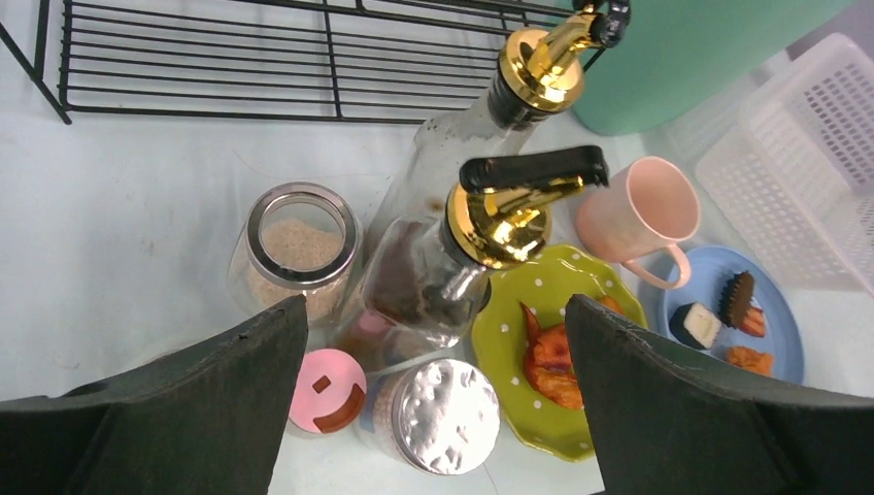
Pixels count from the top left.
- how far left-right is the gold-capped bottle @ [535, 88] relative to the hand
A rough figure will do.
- 4 centimeters to the right
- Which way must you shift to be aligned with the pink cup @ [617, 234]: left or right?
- Right
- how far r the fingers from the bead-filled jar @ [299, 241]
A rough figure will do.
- 20 centimeters
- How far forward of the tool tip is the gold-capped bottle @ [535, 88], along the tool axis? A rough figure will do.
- 7 centimeters
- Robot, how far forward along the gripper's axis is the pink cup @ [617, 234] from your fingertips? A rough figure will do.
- 20 centimeters
